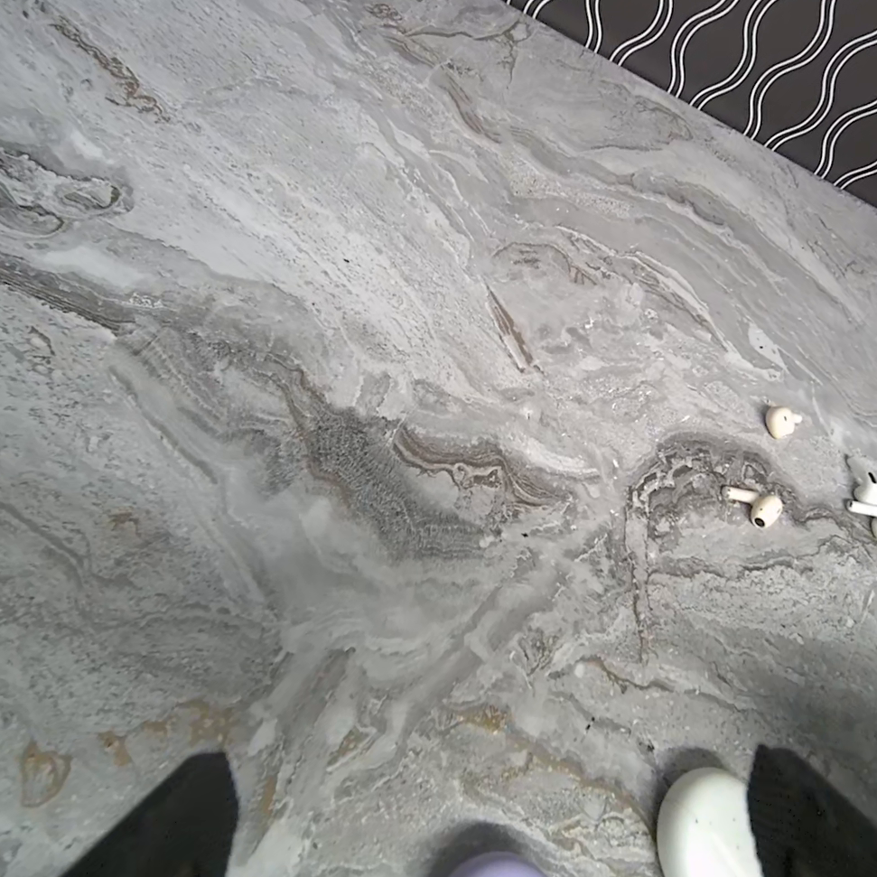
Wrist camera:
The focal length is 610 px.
gap fingertips the cream earbud near x=779, y=418 (mm)	324
